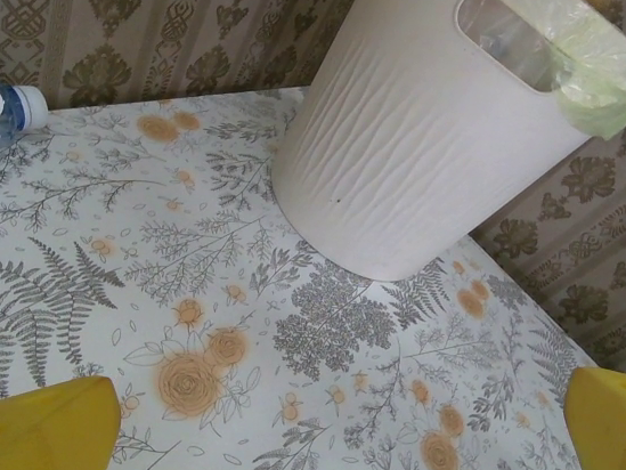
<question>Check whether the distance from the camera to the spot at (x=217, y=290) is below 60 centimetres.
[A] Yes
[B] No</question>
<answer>A</answer>
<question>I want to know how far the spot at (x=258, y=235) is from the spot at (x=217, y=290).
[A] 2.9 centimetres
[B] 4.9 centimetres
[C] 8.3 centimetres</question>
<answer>C</answer>
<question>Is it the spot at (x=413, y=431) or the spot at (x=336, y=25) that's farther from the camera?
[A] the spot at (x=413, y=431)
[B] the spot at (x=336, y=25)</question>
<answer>B</answer>
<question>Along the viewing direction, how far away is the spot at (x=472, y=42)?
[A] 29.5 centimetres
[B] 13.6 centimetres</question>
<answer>A</answer>
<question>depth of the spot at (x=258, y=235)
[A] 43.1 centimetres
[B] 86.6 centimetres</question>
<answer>A</answer>
